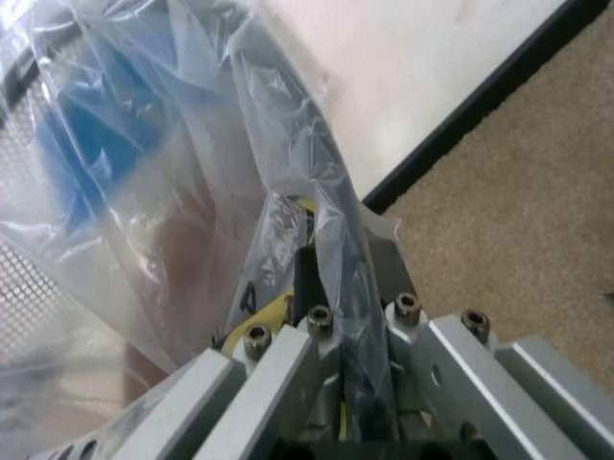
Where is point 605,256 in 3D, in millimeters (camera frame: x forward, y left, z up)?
(355, -351, -21)

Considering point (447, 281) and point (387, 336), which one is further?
point (447, 281)

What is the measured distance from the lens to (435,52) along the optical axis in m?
0.424

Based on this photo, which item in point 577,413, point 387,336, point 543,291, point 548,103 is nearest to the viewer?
point 577,413

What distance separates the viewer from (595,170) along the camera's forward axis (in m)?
0.386

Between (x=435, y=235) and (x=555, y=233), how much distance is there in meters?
0.155

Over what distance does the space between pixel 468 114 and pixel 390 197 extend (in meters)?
0.156

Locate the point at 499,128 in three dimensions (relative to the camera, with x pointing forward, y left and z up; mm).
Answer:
(480, -306, 121)

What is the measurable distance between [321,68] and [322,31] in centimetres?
3.5

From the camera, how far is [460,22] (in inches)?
16.07

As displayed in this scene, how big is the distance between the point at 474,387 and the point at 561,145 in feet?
1.607

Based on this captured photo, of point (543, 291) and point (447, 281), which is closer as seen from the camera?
point (543, 291)

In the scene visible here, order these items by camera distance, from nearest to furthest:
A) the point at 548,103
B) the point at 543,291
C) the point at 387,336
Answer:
the point at 387,336
the point at 543,291
the point at 548,103

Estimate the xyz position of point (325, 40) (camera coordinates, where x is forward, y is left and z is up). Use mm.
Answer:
(384, -28, 178)

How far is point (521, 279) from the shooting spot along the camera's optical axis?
405 mm

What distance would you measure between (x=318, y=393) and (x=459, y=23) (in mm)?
451

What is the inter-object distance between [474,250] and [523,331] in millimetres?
104

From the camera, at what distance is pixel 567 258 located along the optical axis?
379mm

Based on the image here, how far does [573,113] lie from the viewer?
16.52 inches

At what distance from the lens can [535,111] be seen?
0.451 meters

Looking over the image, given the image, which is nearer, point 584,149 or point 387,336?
point 387,336

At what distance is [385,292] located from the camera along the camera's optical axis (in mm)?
97

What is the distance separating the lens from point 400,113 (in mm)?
468
